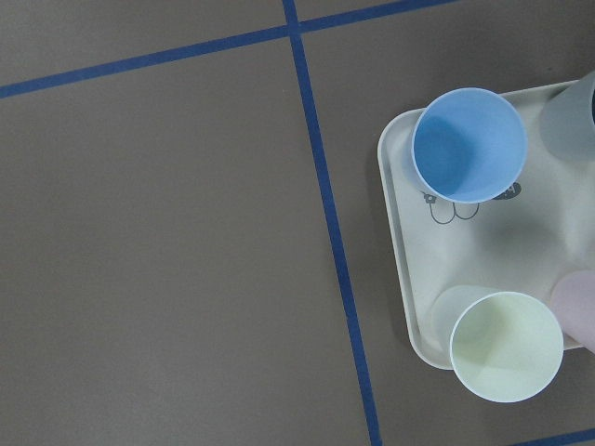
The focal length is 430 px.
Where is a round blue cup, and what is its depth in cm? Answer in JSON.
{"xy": [469, 143], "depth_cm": 35.3}
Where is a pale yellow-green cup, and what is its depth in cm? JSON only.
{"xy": [507, 345], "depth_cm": 34.3}
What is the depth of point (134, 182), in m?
0.380
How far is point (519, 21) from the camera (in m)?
0.369
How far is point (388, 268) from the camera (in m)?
0.379
